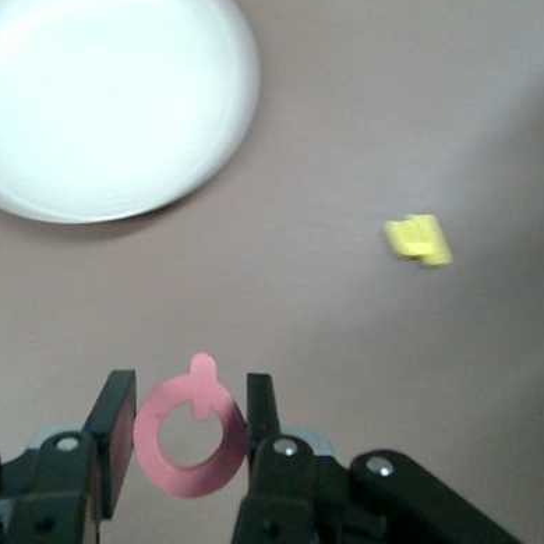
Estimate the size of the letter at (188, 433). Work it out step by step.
Actual size ≈ 3.2 cm
Edges: (162, 384), (217, 489)
Apparent size = √((217 - 162)² + (489 - 384)²) = 119 px
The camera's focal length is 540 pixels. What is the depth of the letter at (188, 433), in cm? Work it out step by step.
Distance = focal length × actual size / apparent size = 540 × 3.2 / 119 = 14.5 cm
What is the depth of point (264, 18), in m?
0.385
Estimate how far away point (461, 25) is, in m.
0.388
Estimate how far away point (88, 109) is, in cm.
35.5
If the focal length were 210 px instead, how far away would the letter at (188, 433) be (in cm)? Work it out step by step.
Distance = focal length × actual size / apparent size = 210 × 3.2 / 119 = 5.6 cm
